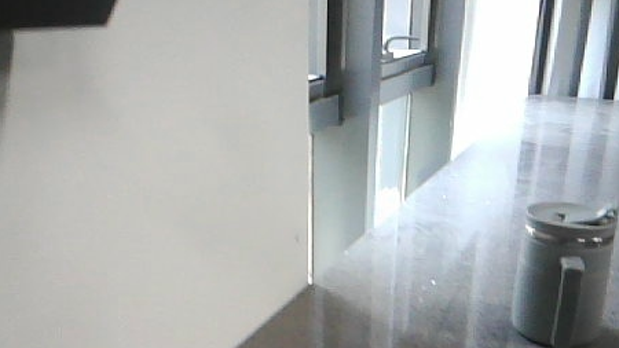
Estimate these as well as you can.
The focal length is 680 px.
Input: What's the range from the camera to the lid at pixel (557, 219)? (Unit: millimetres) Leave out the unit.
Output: 651
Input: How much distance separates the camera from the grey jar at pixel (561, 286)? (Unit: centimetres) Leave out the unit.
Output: 62.7
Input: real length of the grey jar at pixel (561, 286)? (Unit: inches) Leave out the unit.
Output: 5.6
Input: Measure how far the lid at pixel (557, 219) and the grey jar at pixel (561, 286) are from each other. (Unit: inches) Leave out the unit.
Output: 2.7
